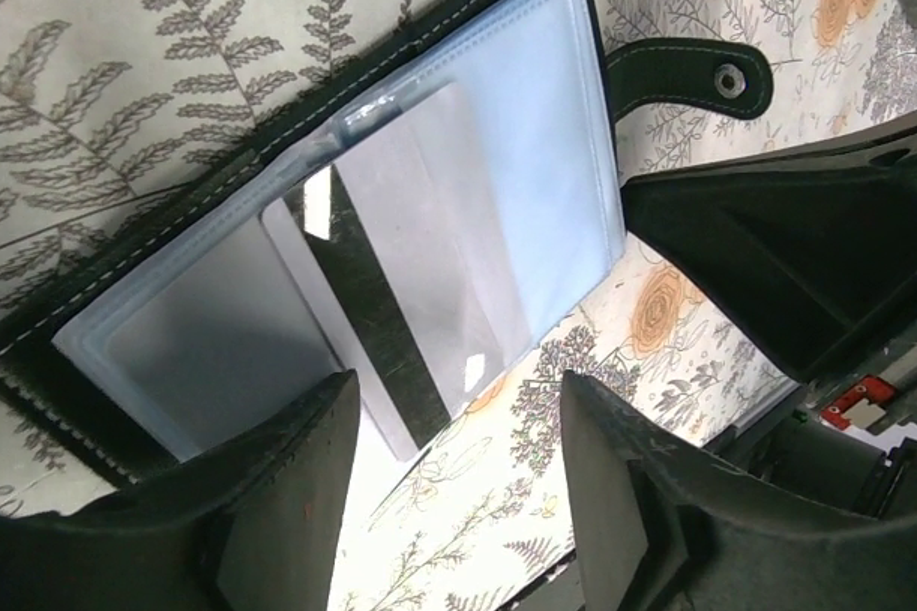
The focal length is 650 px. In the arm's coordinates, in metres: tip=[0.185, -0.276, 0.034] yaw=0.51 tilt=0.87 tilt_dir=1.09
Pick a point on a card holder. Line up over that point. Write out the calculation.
Card holder: at (23, 364)
Where the gripper would land: (410, 360)
Offset right in the image ≈ -0.076 m
Offset up in the image ≈ 0.029 m
Image right, in the arm's axes = (cos(yaw), sin(yaw)) = (cos(0.51), sin(0.51)) = (0.873, 0.488)
Image up, in the arm's axes = (-sin(yaw), cos(yaw)) = (-0.488, 0.873)
Move = offset right · image right + offset up · image up = -0.076 · (0.873, 0.488) + 0.029 · (-0.488, 0.873) = (-0.081, -0.012) m
Goal = tip + move = (0.185, -0.276) + (-0.081, -0.012) = (0.104, -0.288) m
Length of the move = √((-0.081)² + (-0.012)²) = 0.082 m
Lined up already (within 0.02 m)? 0.082 ≥ 0.02, so no
